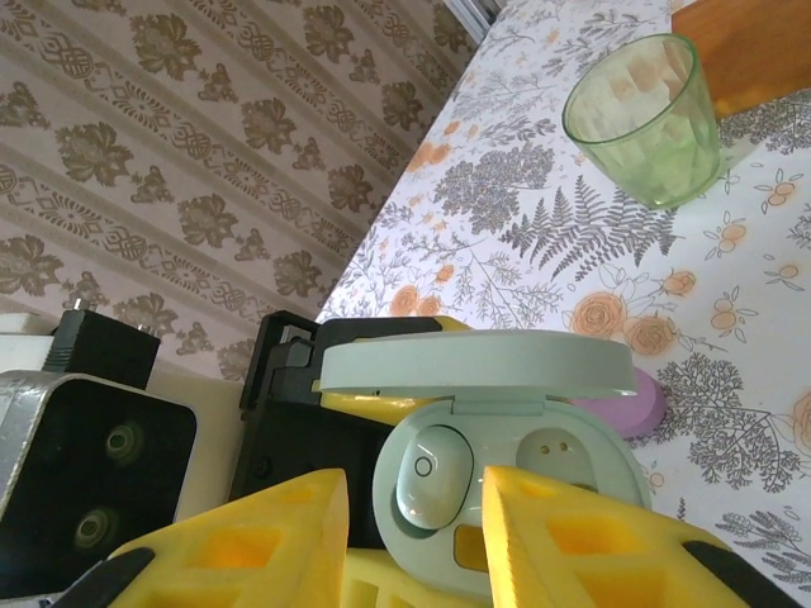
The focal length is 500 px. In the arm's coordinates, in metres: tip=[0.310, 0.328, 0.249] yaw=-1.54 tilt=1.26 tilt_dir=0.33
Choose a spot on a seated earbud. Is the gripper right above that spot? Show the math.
Seated earbud: at (430, 471)
Spot straight below the gripper: (460, 508)
Offset right in the image ≈ -0.004 m
Offset up in the image ≈ 0.008 m
Image right, in the arm's axes = (cos(yaw), sin(yaw)) = (cos(-1.54), sin(-1.54)) = (0.031, -1.000)
Image up, in the arm's axes = (-sin(yaw), cos(yaw)) = (1.000, 0.031)
Move = offset right × image right + offset up × image up = -0.004 × (0.031, -1.000) + 0.008 × (1.000, 0.031) = (0.008, 0.004) m
New position = tip + move = (0.310, 0.328) + (0.008, 0.004) = (0.318, 0.332) m
Length of the move = √(0.008² + 0.004²) = 0.009 m
Lined up (within 0.02 m)? 0.009 < 0.02, so yes
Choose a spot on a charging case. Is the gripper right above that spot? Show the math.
Charging case: at (499, 437)
Spot straight below the gripper: (460, 508)
Offset right in the image ≈ 0.011 m
Offset up in the image ≈ 0.013 m
Image right, in the arm's axes = (cos(yaw), sin(yaw)) = (cos(-1.54), sin(-1.54)) = (0.031, -1.000)
Image up, in the arm's axes = (-sin(yaw), cos(yaw)) = (1.000, 0.031)
Move = offset right × image right + offset up × image up = 0.011 × (0.031, -1.000) + 0.013 × (1.000, 0.031) = (0.013, -0.011) m
New position = tip + move = (0.310, 0.328) + (0.013, -0.011) = (0.323, 0.317) m
Length of the move = √(0.013² + (-0.011)²) = 0.017 m
Lined up (within 0.02 m)? 0.017 < 0.02, so yes
